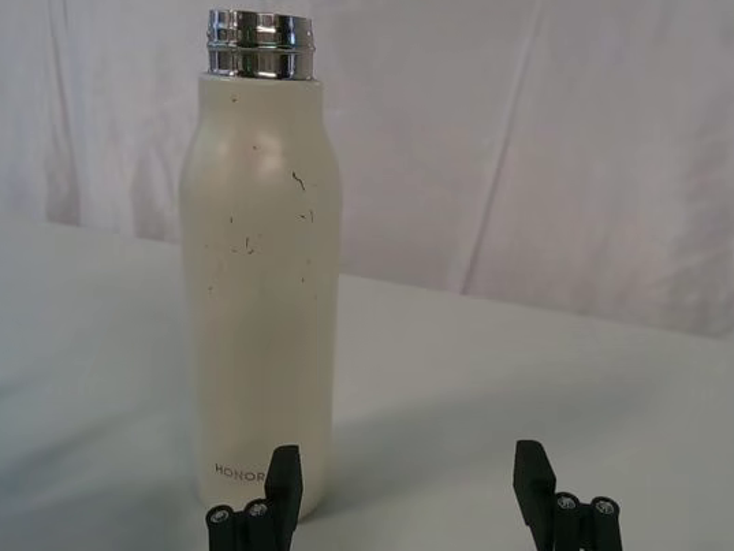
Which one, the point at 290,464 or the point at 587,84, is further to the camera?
the point at 587,84

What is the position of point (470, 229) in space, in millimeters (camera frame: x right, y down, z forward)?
(109, -48, 560)

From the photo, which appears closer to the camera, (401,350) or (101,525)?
(101,525)

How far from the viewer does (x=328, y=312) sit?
229 mm

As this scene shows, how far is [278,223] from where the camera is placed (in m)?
0.199

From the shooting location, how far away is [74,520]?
0.256m

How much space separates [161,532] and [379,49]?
1.484 ft

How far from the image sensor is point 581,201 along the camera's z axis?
1.708ft

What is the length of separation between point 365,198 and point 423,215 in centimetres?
6.5

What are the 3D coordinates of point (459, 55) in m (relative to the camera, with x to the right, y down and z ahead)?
(0.088, -0.208, 0.509)

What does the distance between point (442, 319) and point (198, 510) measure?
28.4 cm

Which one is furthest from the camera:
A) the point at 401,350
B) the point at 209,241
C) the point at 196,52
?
the point at 196,52

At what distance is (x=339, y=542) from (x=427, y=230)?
375mm

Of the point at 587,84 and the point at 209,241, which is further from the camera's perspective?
the point at 587,84

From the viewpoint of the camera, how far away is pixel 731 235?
49.5 cm

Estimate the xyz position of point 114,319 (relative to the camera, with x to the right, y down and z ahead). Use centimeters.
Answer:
(-20.9, 3.6, 45.1)

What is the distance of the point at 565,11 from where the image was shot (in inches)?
18.60

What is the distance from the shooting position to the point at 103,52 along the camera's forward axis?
614 mm

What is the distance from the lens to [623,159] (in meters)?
0.498

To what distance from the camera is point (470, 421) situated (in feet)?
1.137

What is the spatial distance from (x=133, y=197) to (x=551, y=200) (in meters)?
0.488

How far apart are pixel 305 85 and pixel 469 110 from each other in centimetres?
35.6

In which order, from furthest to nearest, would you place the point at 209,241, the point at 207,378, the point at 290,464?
the point at 207,378
the point at 209,241
the point at 290,464
